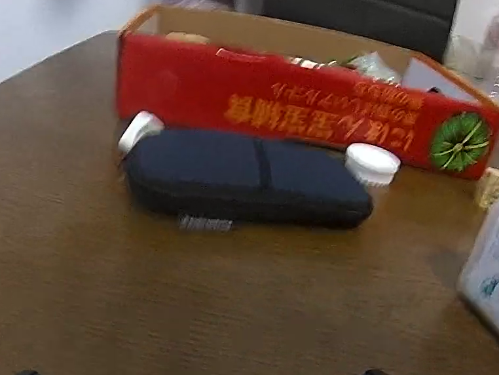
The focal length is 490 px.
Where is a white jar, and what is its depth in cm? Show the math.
Position in the image: (373, 163)
Endpoints: (345, 151), (394, 179)
Apparent span = √((394 − 345)² + (179 − 151)²) = 56 px
Real span ≈ 4.1 cm
Depth = focal length × real span / apparent span = 490 × 4.1 / 56 = 35.9 cm
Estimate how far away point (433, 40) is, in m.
0.548
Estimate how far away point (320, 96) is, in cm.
34.9
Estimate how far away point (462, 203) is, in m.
0.345
